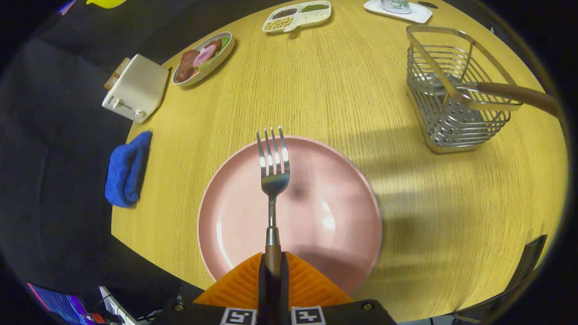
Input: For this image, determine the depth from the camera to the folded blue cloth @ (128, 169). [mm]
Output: about 344 mm
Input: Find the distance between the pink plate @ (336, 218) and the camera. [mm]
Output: about 166 mm
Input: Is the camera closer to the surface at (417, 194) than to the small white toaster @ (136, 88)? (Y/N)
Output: Y
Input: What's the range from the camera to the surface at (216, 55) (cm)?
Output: about 35 cm
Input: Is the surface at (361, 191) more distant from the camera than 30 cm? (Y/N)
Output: N
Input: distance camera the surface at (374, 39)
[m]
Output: about 0.24 m
